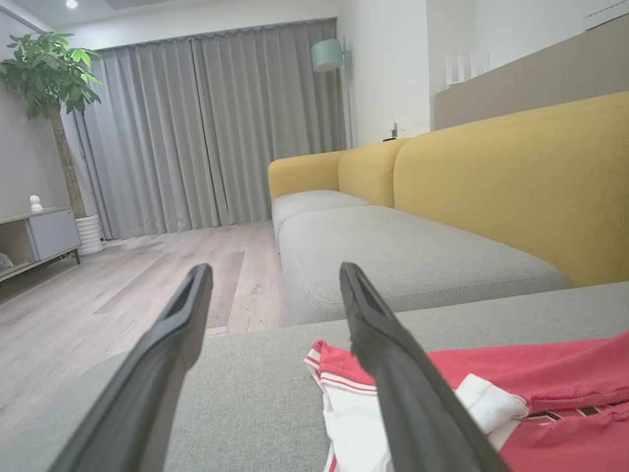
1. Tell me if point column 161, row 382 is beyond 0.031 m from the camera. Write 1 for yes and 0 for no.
1
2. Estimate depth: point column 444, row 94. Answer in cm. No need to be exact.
173
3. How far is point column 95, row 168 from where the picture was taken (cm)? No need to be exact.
324
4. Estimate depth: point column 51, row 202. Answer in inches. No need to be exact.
103
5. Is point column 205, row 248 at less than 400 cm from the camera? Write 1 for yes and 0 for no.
1
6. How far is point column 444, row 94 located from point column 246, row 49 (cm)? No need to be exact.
241
